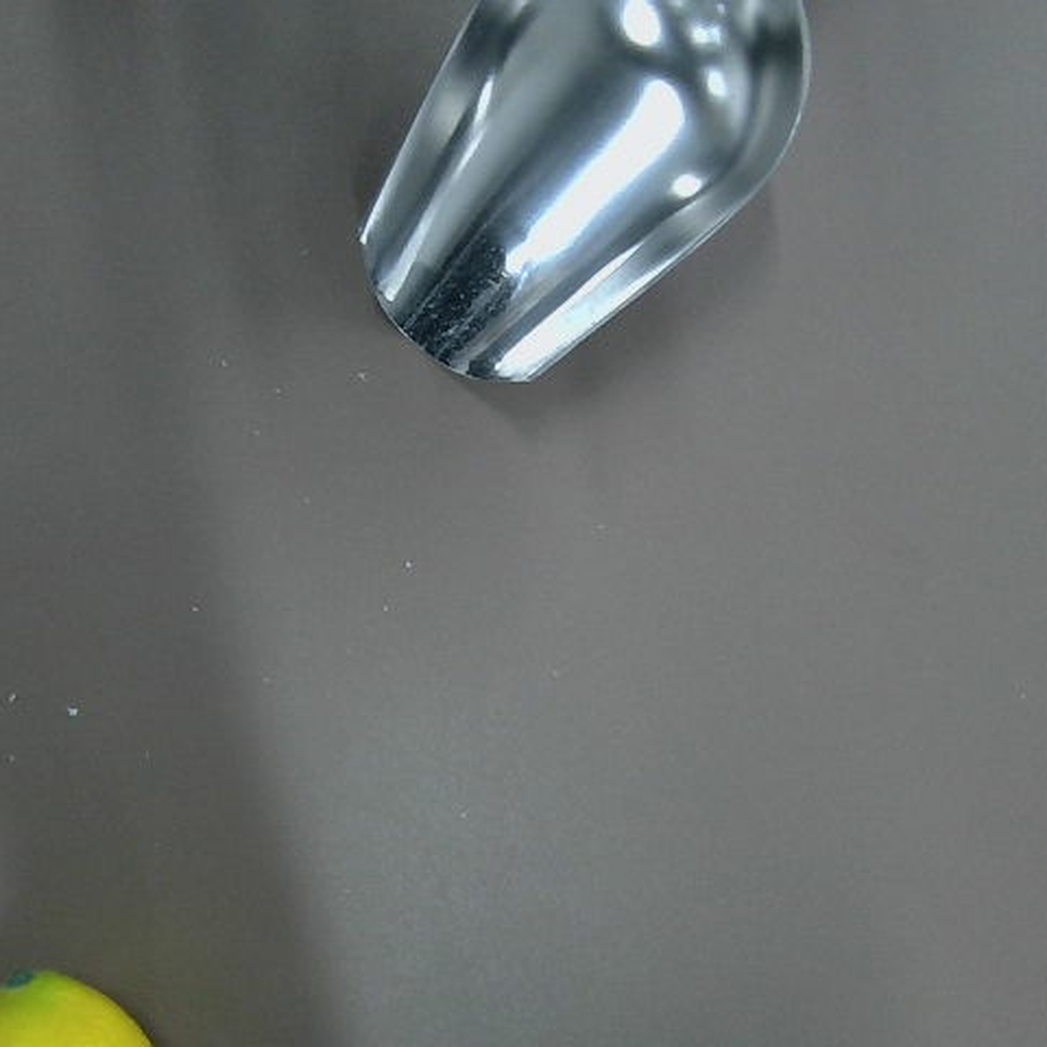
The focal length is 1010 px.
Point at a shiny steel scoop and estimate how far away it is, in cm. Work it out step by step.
Pixel: (590, 136)
Endpoints: (431, 88), (716, 230)
Span in pixels = √((716 − 431)² + (230 − 88)²) = 318 px
Physical span ≈ 9.5 cm
Distance = focal length × physical span ÷ span in pixels = 1010 × 9.5 ÷ 318 = 30.2 cm
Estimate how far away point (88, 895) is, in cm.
33.5
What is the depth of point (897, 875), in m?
0.355
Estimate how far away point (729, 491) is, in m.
0.341
